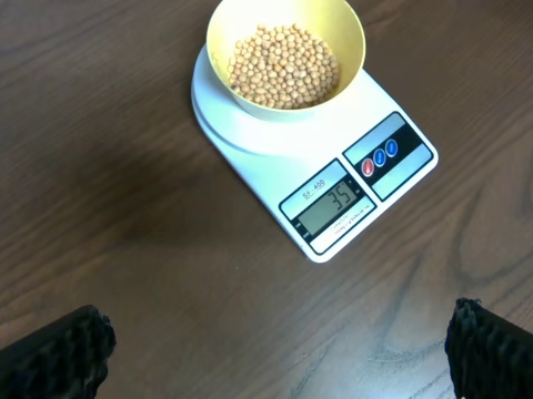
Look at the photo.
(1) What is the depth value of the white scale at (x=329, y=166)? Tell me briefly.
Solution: Roughly 31.0 cm.
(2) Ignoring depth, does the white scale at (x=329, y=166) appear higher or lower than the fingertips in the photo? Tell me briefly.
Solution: In the photo, the white scale at (x=329, y=166) appears higher than the fingertips.
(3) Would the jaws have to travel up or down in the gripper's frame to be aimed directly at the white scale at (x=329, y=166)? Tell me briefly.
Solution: The gripper should go down.
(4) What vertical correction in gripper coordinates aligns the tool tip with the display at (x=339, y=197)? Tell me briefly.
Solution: Move the gripper 6.1 cm down.
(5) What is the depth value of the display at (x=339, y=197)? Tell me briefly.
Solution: Roughly 30.6 cm.
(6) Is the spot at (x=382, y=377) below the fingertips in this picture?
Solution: Yes.
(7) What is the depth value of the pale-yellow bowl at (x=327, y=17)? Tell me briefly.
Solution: Roughly 29.7 cm.
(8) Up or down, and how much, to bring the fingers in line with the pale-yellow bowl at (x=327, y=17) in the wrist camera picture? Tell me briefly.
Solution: A correction of 7.7 cm up.
